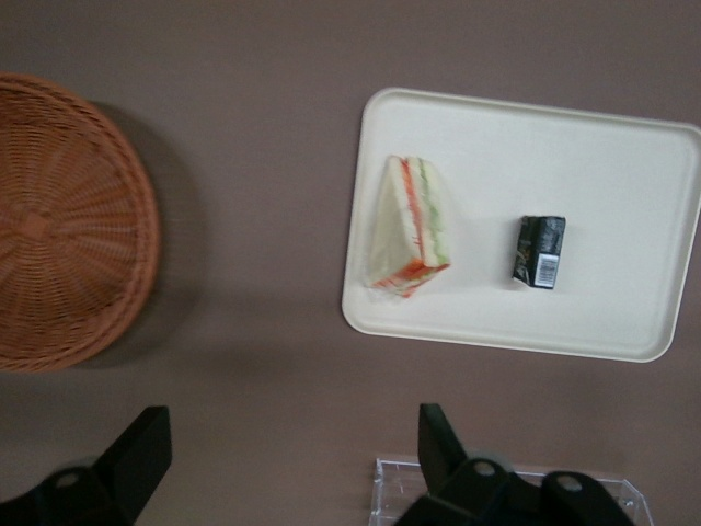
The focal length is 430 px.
Locate any tray and estimate the distance from the camera (inches).

[613, 166], 18.1 inches

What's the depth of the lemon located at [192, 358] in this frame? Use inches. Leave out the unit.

No lemon in view.

